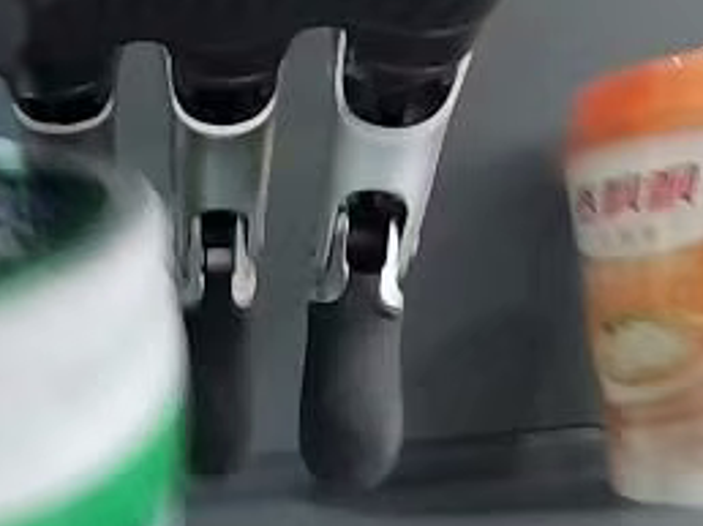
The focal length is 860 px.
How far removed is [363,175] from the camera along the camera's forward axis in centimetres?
14.3

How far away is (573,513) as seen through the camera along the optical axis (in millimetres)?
321

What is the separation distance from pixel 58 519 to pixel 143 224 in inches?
1.29

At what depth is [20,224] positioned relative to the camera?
86mm

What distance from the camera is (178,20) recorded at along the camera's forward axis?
9.1cm

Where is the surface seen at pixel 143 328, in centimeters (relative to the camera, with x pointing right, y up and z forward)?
(-2.2, -0.7, 8.8)

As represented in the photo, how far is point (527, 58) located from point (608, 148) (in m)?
0.095

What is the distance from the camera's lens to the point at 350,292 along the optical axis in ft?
0.499

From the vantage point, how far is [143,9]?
3.40 inches

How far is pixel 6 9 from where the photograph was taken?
0.202ft

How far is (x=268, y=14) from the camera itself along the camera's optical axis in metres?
0.093

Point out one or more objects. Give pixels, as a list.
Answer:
- orange cup [688, 279]

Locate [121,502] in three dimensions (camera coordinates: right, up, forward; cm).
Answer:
(-2.5, -2.6, 8.9)
